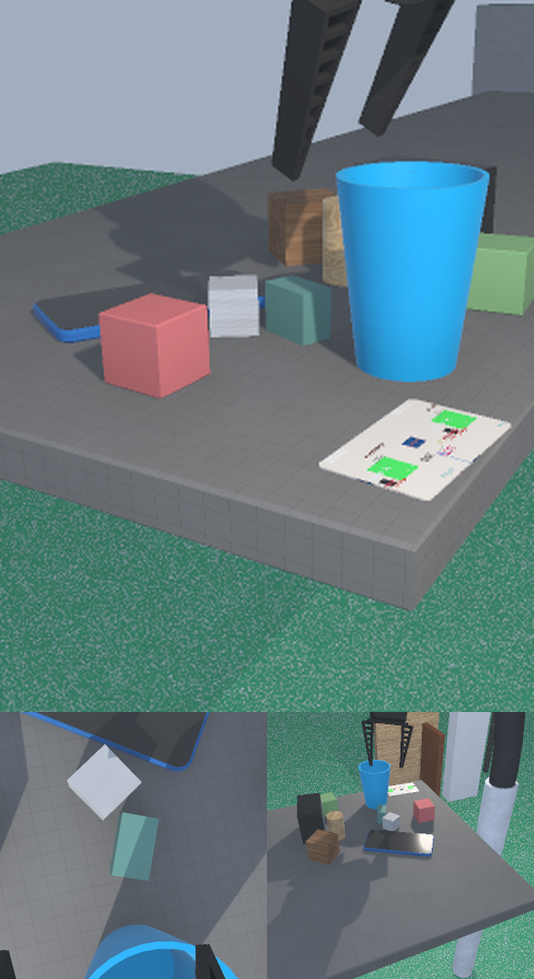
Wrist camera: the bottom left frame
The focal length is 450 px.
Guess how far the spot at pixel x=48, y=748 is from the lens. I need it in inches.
Around 11.0 in.
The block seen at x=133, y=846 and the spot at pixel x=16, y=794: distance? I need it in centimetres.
They're about 8.0 cm apart.
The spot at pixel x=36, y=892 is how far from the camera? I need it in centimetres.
The depth is 27.8 cm.
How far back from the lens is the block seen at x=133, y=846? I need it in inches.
Close to 10.0 in.
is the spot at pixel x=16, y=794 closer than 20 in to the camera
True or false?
true
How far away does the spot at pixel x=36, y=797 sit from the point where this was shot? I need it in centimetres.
Its depth is about 27.8 cm.
